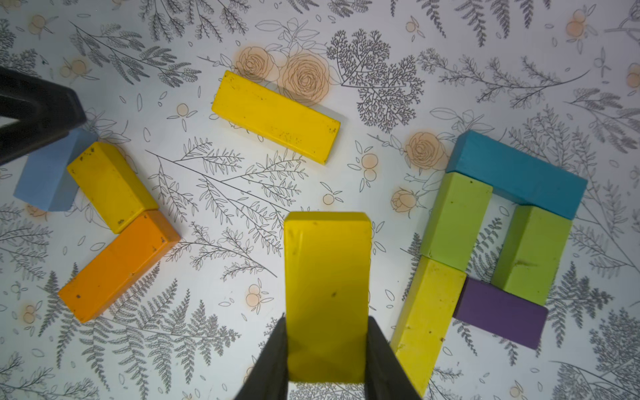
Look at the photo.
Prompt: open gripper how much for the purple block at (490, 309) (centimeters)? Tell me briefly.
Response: About 2.8 cm across.

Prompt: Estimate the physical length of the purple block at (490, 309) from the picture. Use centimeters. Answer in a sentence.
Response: It's 6.0 cm long.

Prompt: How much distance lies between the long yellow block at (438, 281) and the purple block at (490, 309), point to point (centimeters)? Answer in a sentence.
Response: That's roughly 3.9 cm.

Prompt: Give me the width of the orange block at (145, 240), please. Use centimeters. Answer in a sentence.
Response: I'd put it at 3.0 cm.

